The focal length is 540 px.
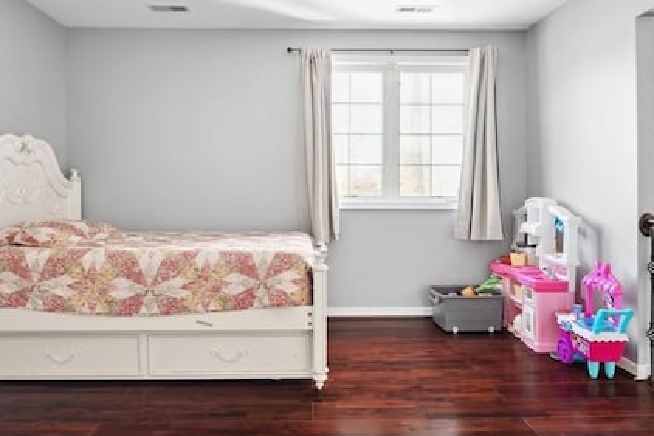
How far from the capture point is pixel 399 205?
4.43m

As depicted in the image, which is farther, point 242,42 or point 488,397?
point 242,42

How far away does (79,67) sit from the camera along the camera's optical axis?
4.20 metres

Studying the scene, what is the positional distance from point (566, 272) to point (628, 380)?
2.45 ft

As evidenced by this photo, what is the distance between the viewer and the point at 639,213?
3069 millimetres

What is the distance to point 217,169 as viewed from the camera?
431cm

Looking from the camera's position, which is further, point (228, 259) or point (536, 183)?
point (536, 183)

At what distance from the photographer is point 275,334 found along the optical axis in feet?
9.57

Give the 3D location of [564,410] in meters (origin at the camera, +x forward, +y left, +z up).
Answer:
(2.65, -1.12, -0.90)

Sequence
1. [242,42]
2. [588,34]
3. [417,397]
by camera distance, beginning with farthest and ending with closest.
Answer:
[242,42] > [588,34] > [417,397]

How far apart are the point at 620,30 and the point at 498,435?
2353 mm

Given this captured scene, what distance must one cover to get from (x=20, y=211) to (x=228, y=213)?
1505mm

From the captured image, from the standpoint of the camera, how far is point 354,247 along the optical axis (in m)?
4.43

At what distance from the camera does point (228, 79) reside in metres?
4.28

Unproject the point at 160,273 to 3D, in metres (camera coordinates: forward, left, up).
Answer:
(2.82, 0.88, -0.29)

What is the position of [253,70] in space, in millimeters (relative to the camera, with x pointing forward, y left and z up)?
(4287, 593, 1181)

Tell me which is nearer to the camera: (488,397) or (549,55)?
(488,397)

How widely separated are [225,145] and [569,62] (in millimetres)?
2570

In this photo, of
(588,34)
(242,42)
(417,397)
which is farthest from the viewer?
(242,42)

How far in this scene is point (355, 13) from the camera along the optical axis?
389 centimetres

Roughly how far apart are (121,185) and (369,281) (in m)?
2.14

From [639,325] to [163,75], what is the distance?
12.0ft

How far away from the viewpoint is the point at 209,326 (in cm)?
285
